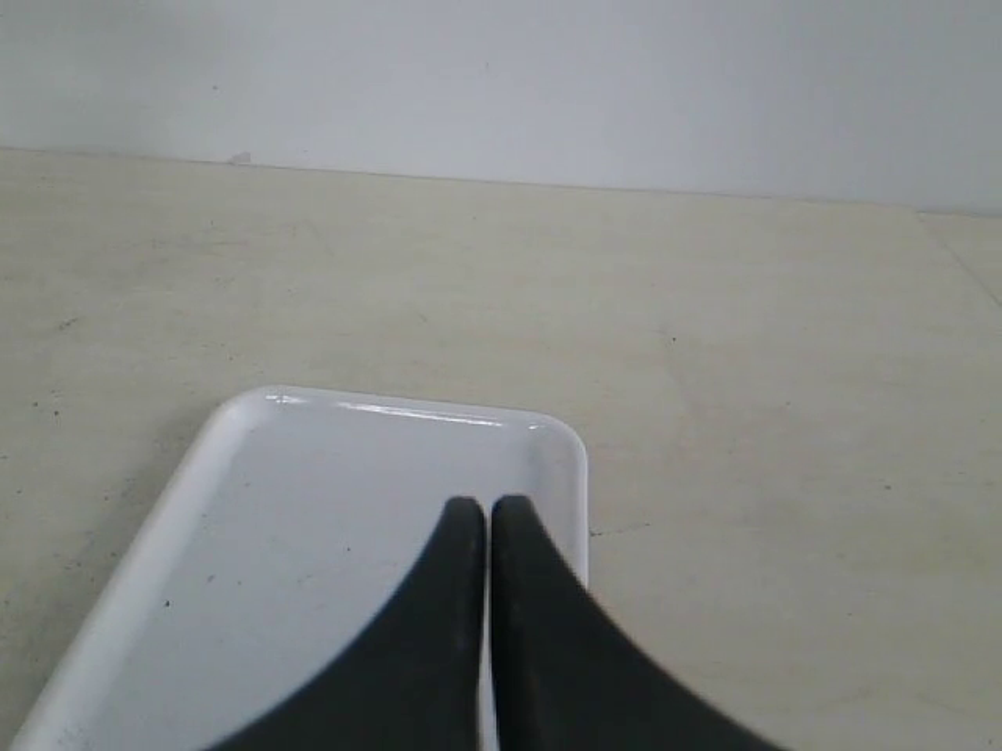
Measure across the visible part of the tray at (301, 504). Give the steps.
Actual size ≈ 23.4 cm
Edges: (77, 635), (559, 422)
Apparent size = √((559 − 77)² + (635 − 422)²) = 527 px
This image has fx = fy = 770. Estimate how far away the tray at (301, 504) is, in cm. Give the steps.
Distance from the camera = focal length × actual size / apparent size = 770 × 23.4 / 527 = 34.2 cm
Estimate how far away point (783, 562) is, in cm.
35.4
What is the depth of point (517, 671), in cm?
7.3
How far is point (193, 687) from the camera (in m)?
0.292
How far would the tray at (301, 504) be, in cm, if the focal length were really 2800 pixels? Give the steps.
Distance from the camera = focal length × actual size / apparent size = 2800 × 23.4 / 527 = 124.3 cm
